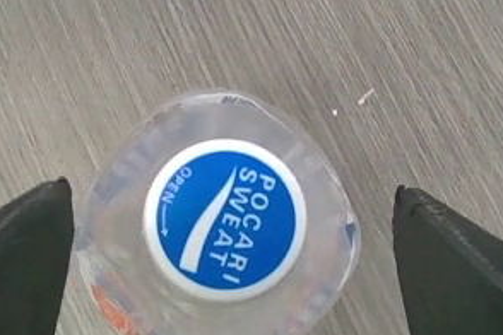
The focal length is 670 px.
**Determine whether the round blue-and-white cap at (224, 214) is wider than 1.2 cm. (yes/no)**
Yes

